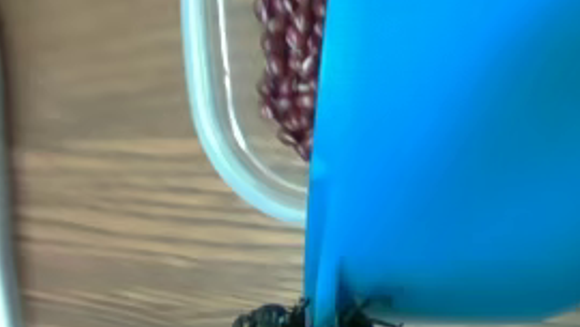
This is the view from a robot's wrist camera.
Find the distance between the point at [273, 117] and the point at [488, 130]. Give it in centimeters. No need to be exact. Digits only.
14
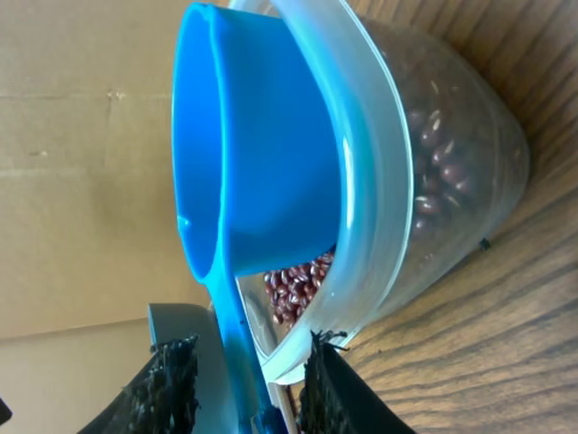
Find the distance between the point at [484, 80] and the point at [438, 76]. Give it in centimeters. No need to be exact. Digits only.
3
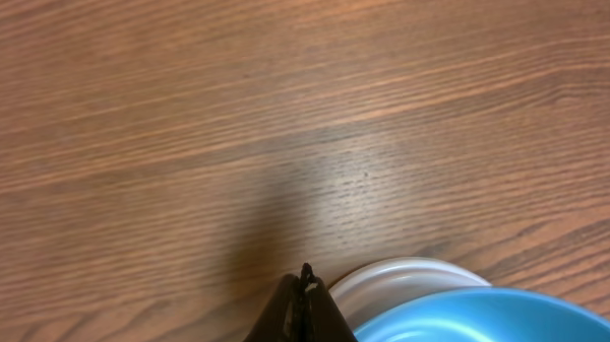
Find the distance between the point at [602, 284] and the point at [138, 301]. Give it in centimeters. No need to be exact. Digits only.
31
